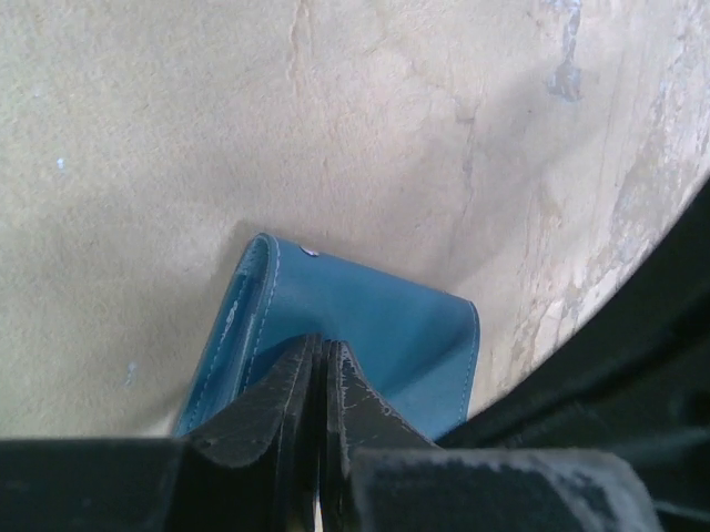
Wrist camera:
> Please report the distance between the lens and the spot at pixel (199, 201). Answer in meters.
0.137 meters.
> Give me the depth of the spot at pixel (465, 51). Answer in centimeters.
19.1 centimeters.
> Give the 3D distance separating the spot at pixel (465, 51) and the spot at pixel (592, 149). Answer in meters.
0.119 meters.
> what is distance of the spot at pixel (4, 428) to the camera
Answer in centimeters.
11.8 centimeters.
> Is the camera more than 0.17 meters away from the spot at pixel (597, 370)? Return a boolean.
False
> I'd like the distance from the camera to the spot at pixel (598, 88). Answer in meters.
0.258 meters.
